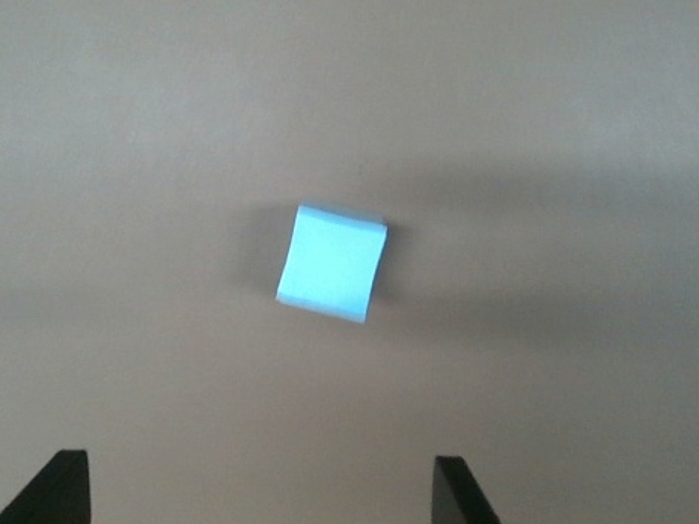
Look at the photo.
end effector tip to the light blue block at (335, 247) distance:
21.9 cm.
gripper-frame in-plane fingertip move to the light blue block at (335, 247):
3.3 cm right, 5.7 cm up.
